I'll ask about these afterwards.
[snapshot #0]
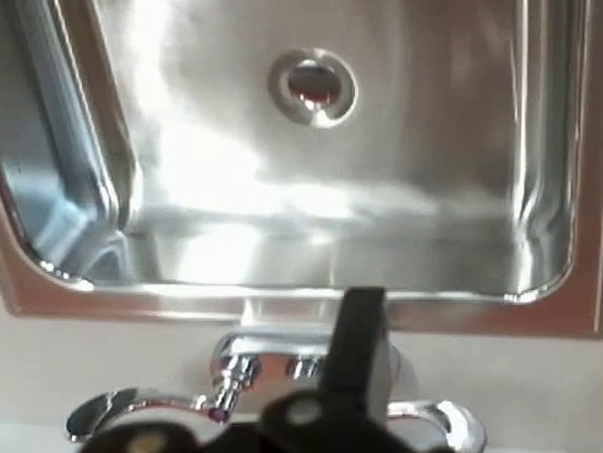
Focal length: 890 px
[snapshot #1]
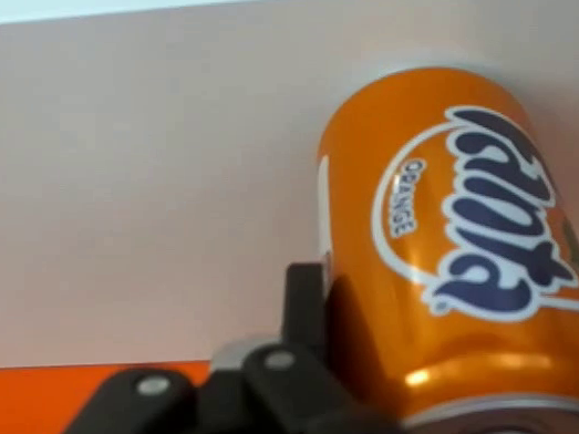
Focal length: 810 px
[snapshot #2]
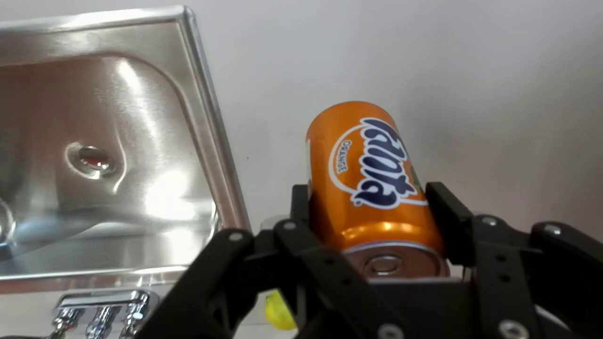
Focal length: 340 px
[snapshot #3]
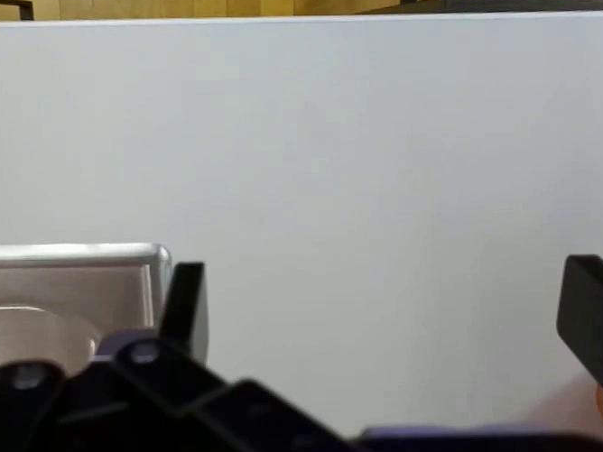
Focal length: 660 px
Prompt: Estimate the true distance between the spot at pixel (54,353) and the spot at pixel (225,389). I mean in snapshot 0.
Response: Just about 17.1 cm.

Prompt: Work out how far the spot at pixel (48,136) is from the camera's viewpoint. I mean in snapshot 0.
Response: Roughly 75.8 cm.

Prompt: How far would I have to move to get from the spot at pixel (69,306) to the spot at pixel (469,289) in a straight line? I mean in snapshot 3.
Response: They're about 21.3 cm apart.

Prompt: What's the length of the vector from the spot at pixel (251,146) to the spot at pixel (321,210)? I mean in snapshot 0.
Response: The distance is about 7.7 cm.

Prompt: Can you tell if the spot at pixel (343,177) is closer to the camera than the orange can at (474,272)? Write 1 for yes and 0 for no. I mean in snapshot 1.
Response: 0

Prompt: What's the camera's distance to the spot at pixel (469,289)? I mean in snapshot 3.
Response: 35.8 cm or so.

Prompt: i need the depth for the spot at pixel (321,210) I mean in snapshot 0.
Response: I'd estimate 74.4 cm.

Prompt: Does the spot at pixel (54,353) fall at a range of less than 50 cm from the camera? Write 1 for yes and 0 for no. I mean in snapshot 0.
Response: 0

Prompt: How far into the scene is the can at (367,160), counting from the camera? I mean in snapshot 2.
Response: 15.3 cm or so.

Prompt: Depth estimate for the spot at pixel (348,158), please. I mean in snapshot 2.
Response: Estimated at 15.7 cm.

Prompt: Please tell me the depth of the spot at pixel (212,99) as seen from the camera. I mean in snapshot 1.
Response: Close to 21.5 cm.

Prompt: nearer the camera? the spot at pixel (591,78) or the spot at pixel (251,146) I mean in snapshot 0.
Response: That's the spot at pixel (591,78).

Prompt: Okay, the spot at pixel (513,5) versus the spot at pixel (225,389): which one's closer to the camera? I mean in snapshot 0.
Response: The spot at pixel (513,5) is nearer the lens.

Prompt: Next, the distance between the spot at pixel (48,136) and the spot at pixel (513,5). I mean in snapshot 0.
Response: ~38.4 cm

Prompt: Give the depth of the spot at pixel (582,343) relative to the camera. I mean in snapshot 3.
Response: It's 15.7 cm away.

